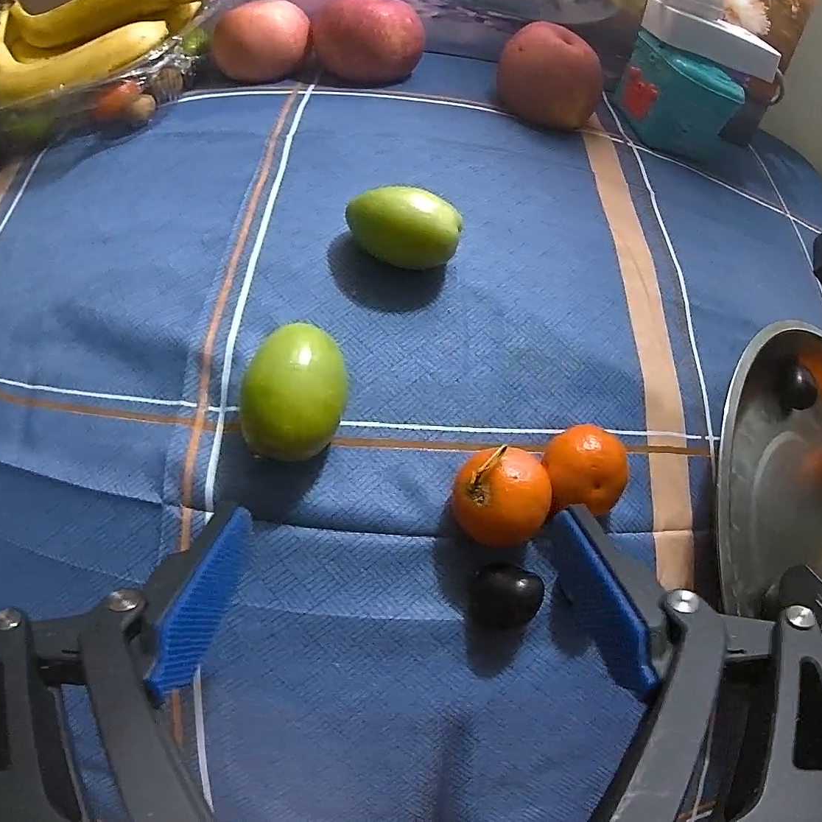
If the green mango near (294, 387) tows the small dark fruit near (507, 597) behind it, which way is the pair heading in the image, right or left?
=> left
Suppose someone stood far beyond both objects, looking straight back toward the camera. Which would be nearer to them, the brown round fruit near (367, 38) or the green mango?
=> the brown round fruit
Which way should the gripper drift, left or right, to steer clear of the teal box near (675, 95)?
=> left
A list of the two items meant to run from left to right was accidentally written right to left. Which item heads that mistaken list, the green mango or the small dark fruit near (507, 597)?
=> the small dark fruit
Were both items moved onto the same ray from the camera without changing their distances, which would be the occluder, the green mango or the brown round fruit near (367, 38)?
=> the green mango
